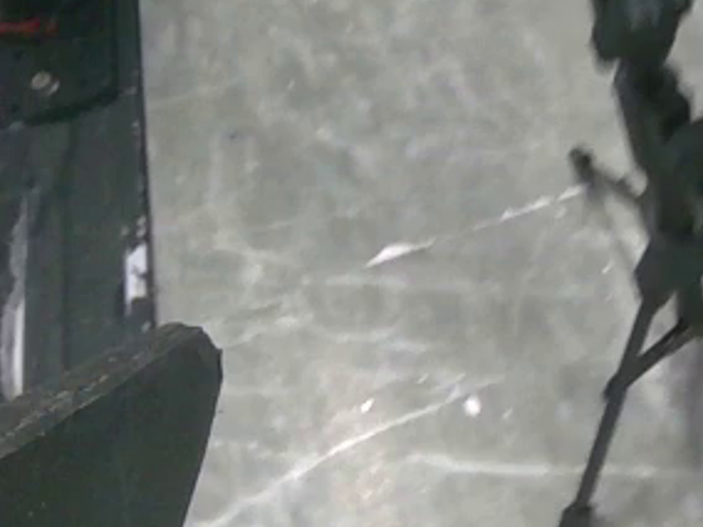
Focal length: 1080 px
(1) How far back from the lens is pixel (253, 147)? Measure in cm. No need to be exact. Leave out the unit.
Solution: 56
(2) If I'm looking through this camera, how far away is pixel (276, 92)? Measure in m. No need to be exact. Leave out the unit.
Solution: 0.57
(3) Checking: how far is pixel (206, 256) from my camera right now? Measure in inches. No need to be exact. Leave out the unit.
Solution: 21
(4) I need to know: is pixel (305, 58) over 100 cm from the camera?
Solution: no
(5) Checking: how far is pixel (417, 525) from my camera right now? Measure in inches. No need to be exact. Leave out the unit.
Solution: 17
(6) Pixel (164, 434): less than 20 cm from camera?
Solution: yes
